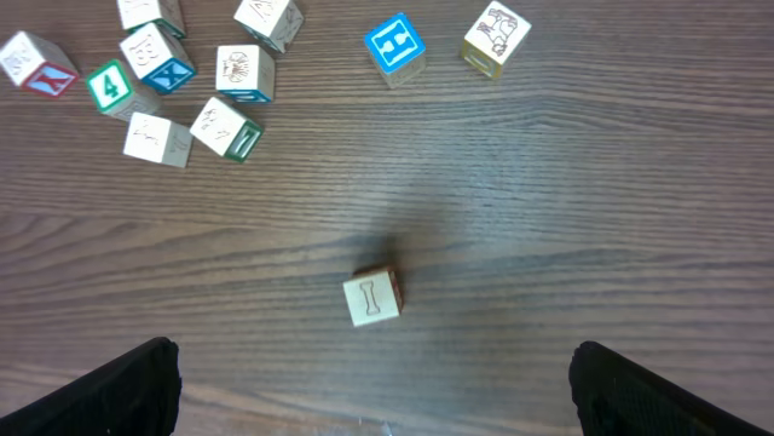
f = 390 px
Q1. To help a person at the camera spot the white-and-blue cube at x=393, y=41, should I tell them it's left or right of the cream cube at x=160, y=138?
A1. right

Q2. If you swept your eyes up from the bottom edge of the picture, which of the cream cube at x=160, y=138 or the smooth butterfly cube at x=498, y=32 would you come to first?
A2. the cream cube

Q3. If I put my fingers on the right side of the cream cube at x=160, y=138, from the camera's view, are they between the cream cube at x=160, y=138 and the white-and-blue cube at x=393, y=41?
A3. yes

